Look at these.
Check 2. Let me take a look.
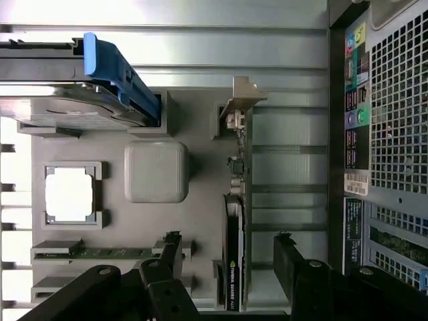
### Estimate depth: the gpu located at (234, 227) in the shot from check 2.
Around 19 cm.

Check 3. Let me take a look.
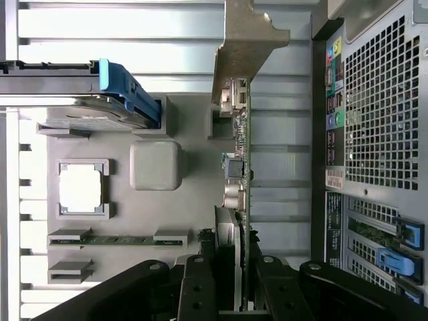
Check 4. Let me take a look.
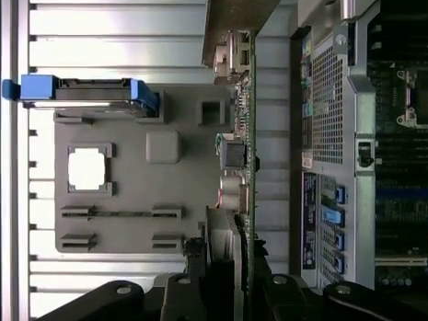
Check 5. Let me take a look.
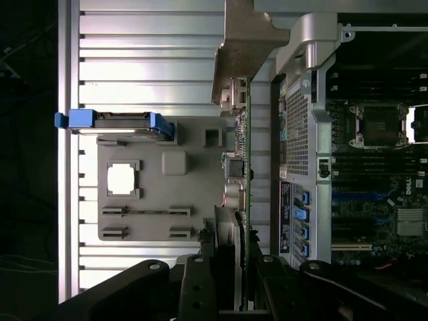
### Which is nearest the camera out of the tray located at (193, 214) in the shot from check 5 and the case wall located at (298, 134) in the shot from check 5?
Going with the case wall.

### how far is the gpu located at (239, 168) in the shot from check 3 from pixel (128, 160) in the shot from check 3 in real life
The distance is about 19 cm.

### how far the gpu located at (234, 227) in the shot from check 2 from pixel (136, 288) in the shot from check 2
I get 10 cm.

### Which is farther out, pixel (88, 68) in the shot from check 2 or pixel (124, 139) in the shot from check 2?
Pixel (124, 139) in the shot from check 2 is more distant.

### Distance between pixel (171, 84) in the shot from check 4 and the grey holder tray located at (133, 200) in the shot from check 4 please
Close to 15 cm.

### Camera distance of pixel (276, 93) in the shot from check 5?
43 cm from the camera.

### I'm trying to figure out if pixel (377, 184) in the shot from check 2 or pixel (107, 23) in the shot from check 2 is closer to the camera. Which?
Pixel (377, 184) in the shot from check 2 is nearer the lens.

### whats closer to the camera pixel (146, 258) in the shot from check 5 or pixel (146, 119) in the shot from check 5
Pretty sure it's pixel (146, 119) in the shot from check 5.

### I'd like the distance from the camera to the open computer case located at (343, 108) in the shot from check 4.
31 cm or so.

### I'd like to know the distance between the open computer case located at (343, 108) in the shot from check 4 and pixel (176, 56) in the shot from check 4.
Best guess: 23 cm.

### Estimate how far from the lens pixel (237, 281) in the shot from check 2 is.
About 19 cm from the camera.

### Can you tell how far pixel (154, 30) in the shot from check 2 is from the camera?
The depth is 27 cm.

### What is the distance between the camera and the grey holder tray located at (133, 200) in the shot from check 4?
Roughly 45 cm from the viewpoint.

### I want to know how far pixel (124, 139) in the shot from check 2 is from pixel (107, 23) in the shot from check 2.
About 12 cm apart.

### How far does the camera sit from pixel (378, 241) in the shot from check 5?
About 43 cm.

